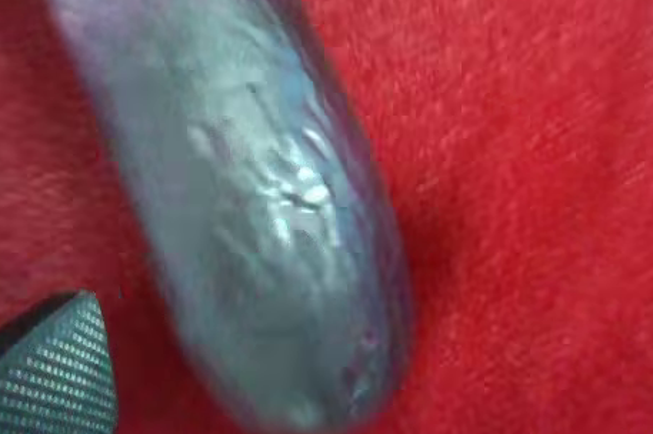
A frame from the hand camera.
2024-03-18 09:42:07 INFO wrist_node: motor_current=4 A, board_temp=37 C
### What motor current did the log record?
4 A

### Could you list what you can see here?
A shiny, rounded, elongated purplish-grey object, a textured gripper fingertip and red fabric

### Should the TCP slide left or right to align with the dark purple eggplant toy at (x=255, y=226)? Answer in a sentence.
It's left for the dark purple eggplant toy at (x=255, y=226).

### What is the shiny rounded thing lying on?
A red cloth-like surface

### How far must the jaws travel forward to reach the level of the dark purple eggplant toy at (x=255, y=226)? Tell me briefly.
Around 0.021 metres forward.

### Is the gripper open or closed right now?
Can't tell; only one fingertip is visible

